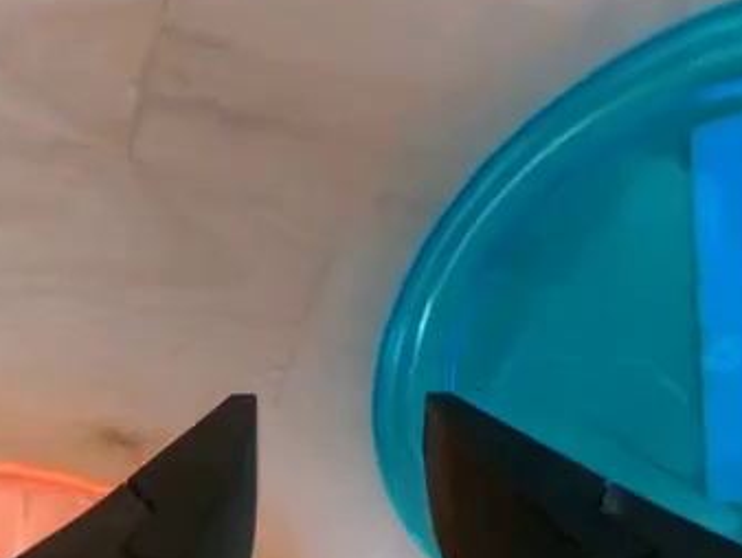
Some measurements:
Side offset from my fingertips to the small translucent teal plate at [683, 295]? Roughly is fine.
It comes to 7 centimetres to the right.
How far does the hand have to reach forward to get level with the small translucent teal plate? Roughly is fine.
4 centimetres ahead.
